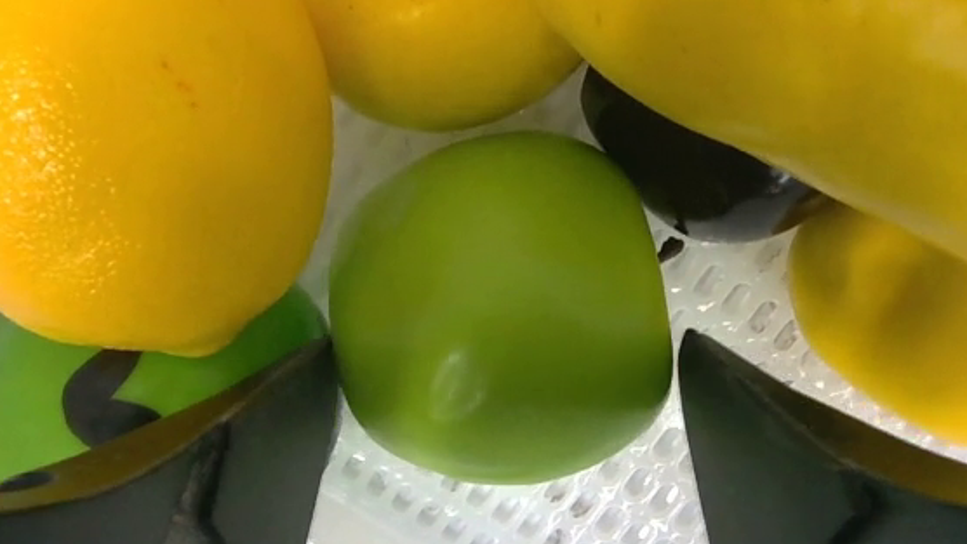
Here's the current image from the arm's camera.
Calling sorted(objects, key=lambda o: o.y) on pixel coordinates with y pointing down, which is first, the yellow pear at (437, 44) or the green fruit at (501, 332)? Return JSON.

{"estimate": "the yellow pear"}

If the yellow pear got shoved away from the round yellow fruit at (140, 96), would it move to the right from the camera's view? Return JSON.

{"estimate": "yes"}

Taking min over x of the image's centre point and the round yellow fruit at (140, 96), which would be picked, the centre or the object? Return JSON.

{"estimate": "the object"}

